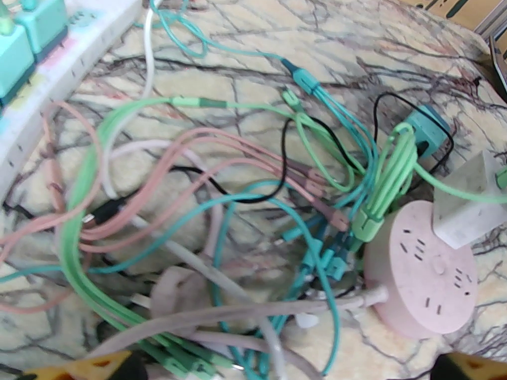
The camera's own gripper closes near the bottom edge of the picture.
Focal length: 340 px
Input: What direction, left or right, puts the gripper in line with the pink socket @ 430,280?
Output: Easy: right.
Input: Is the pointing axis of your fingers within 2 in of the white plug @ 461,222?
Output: No.
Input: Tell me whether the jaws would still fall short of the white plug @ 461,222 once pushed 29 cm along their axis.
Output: No.
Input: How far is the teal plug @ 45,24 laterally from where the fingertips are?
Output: From here, 16.0 cm left.
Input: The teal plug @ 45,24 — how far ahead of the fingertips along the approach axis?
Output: The teal plug @ 45,24: 13.7 cm.
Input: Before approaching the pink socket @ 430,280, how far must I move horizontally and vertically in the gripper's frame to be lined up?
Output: It's 10.4 cm right and 5.3 cm down.
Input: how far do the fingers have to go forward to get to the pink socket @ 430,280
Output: Roughly 10.0 cm.
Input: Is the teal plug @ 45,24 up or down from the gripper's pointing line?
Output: It's up.
